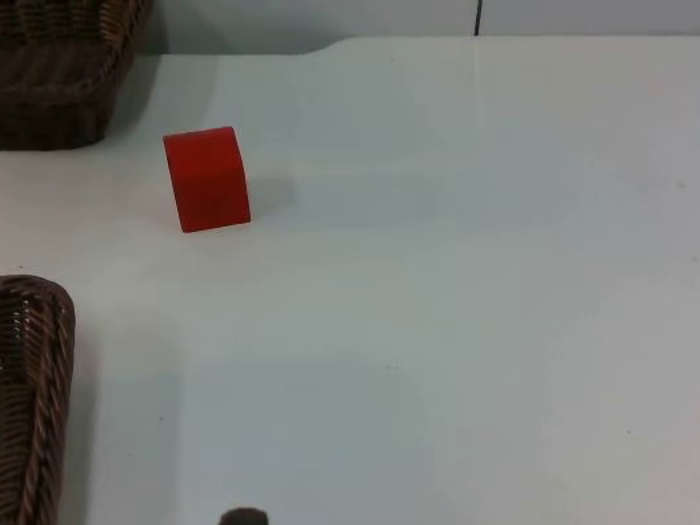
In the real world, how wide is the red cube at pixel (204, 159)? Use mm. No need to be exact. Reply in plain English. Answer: Around 46 mm, I'd say.
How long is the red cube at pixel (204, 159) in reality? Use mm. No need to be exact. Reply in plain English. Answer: Probably 65 mm.
